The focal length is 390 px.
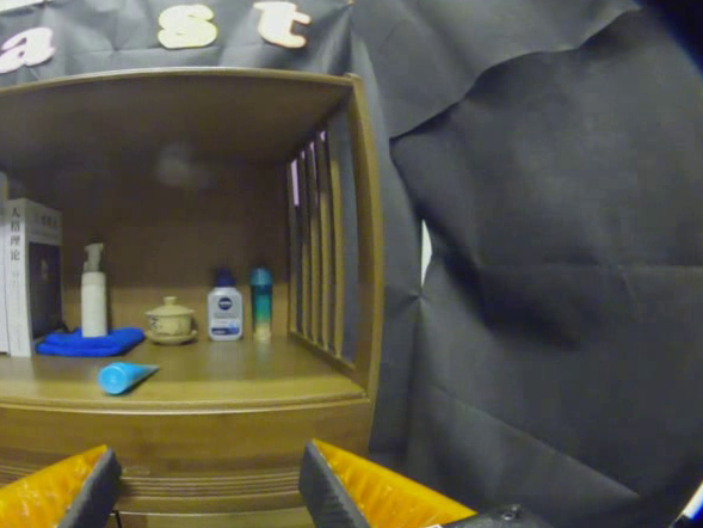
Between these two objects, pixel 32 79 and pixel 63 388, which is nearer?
pixel 63 388

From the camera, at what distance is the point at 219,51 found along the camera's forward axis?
3.225ft

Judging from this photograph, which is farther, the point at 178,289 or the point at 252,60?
the point at 252,60

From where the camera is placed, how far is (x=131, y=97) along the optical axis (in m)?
0.347

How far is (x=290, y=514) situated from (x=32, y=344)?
1.480 feet

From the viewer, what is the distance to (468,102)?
78.0 centimetres

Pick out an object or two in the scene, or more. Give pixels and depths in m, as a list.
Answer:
- white pump bottle (93,292): 0.523 m
- wooden cabinet (139,425): 0.276 m
- folded blue cloth (88,343): 0.442 m
- slim teal bottle (260,301): 0.650 m
- small lidded ceramic cup (170,320): 0.546 m
- blue tube (125,376): 0.308 m

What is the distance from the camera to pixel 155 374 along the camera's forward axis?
1.268 feet

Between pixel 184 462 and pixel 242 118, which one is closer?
pixel 184 462

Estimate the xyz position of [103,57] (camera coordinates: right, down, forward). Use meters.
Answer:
(-0.674, -0.784, 0.851)

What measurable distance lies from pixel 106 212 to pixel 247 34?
0.889 m

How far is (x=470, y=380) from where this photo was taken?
85.9 cm

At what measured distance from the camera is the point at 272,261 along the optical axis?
0.684 meters

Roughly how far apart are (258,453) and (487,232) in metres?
0.687

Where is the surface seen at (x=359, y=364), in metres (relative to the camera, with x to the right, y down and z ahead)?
(0.013, 0.119, 0.394)

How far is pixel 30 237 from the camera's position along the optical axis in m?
0.416

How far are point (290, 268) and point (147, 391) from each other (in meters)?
0.382

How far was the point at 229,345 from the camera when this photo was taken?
0.572 metres
